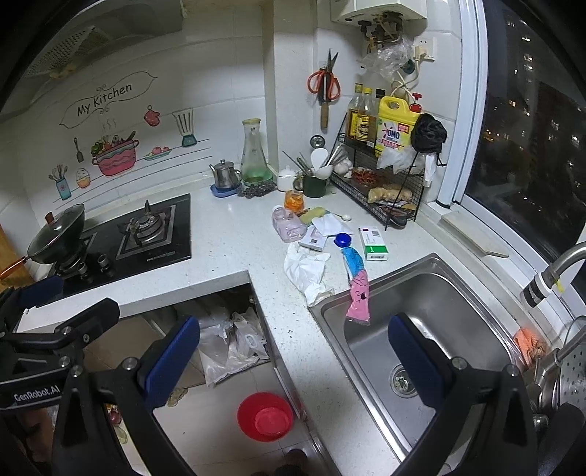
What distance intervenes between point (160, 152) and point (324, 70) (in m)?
0.592

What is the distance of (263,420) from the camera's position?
0.698m

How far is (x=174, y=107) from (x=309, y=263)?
0.645 meters

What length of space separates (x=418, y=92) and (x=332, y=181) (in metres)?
0.449

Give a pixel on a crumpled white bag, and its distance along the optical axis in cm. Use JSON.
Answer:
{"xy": [307, 269], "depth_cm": 45.5}

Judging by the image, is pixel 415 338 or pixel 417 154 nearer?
pixel 415 338

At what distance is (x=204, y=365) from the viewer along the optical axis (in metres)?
0.763

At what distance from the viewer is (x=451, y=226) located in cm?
49.8

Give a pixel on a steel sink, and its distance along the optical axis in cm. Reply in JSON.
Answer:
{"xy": [440, 293], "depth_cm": 42.6}

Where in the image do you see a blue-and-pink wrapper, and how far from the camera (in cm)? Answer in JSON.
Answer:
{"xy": [357, 284], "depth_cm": 38.5}

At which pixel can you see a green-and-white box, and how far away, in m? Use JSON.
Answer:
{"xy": [374, 244], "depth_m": 0.503}

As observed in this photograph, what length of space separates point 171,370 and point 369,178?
0.698 m

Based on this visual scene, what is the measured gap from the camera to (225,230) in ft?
1.813

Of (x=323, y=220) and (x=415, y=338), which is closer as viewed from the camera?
(x=415, y=338)

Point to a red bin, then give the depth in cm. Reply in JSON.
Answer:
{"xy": [266, 416], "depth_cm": 71.5}

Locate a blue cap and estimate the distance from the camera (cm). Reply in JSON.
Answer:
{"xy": [342, 240], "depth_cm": 49.6}

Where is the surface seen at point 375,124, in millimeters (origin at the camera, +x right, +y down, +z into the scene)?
(227, -363, 526)

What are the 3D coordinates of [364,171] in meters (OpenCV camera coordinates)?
(0.220, -0.258, 0.659)

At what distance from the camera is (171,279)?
425 mm

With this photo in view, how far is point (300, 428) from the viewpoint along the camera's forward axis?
2.319 feet

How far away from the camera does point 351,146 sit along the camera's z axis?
64.2 centimetres

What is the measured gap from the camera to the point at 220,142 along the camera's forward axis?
26.10 inches

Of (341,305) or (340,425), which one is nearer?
(340,425)
